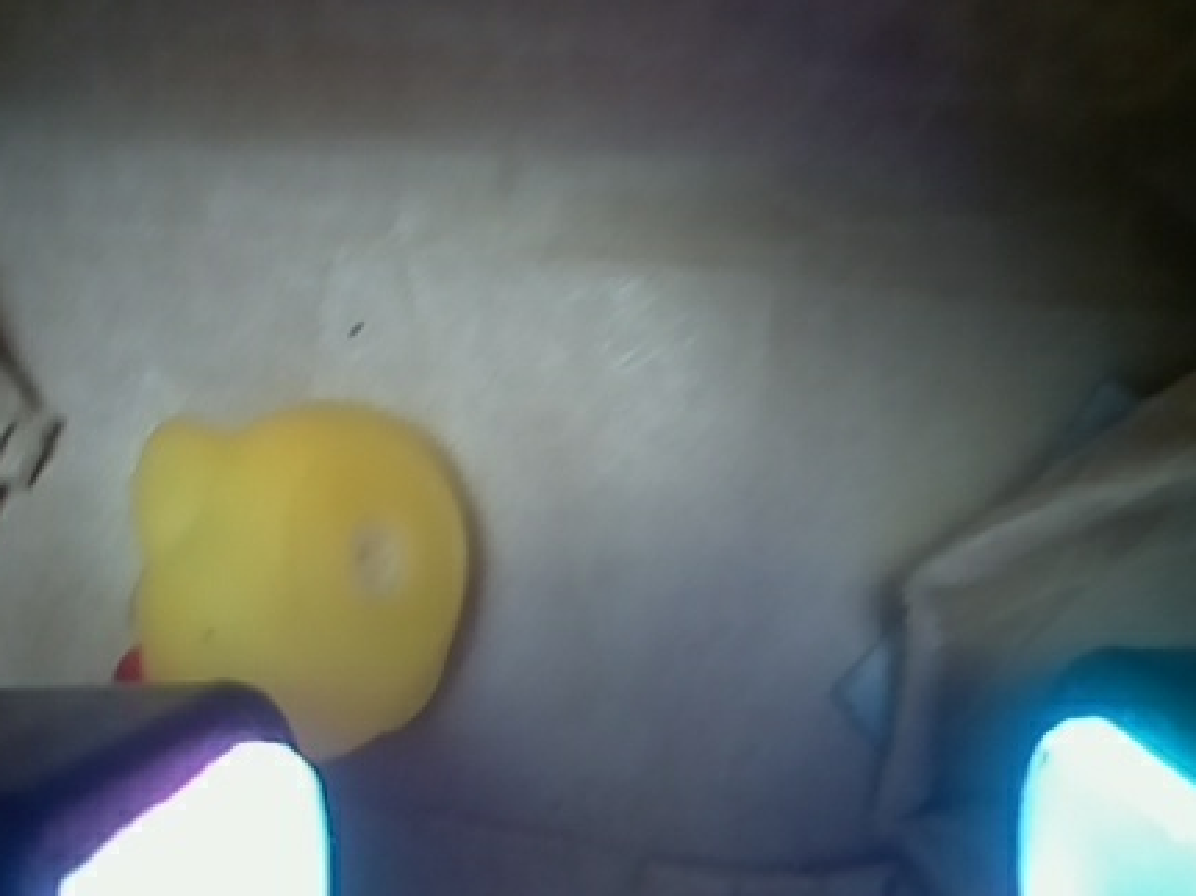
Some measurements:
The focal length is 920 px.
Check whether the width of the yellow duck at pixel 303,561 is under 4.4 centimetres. Yes.
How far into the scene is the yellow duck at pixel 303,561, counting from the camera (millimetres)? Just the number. 77
